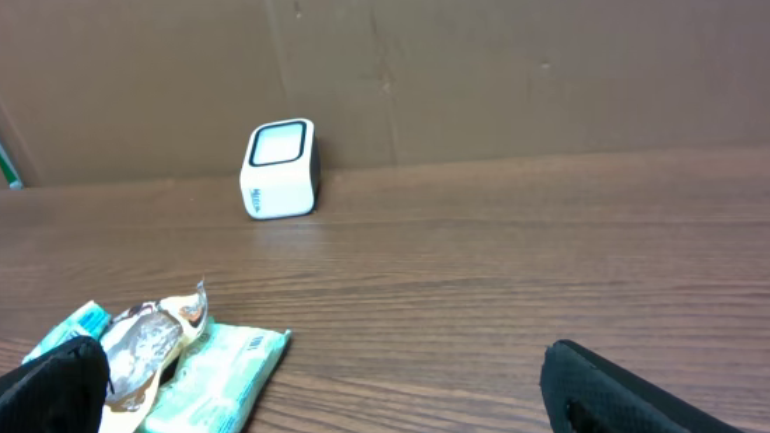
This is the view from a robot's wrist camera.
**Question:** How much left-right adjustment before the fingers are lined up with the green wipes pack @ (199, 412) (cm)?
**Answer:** 8 cm to the left.

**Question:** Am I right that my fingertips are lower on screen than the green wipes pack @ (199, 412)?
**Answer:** No.

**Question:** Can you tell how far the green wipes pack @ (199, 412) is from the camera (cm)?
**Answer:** It's about 28 cm away.

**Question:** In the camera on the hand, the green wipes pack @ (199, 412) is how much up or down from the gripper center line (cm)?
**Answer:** Moving 17 cm down aligns it.

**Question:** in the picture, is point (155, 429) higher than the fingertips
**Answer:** No.

